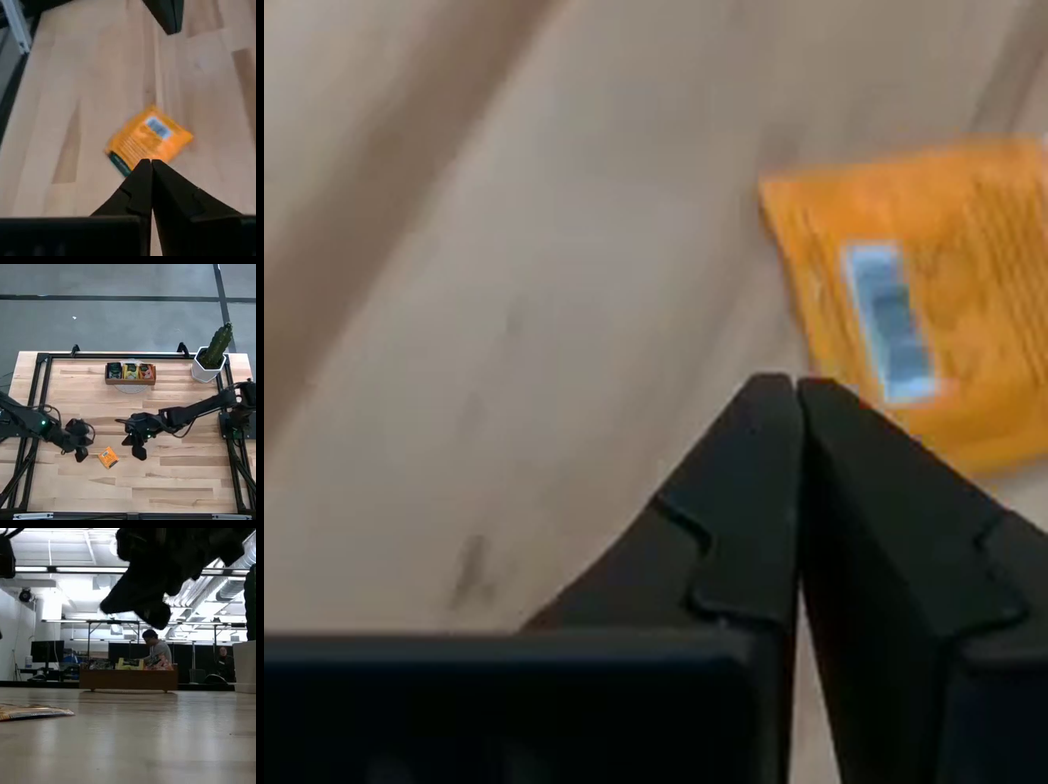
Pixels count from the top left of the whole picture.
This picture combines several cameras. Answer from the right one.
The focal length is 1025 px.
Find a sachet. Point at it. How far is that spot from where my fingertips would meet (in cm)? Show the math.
Where the fingertips would meet: pixel (810, 434), depth: about 11.0 cm
Sachet: pixel (964, 297), depth: about 20.7 cm
Ahead = object depth - fingertip depth = 20.7 - 11.0 = 9.7 cm
Right of the fingertips: about 4.0 cm
Down from the fingertips: about -1.1 cm
Distance = sqrt(ahead^2 + right^2 + down^2) = sqrt(9.7^2 + 4.0^2 + (-1.1)^2) = 10.5 cm
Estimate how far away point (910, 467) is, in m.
0.08
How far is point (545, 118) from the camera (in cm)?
19.3
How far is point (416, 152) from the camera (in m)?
0.18
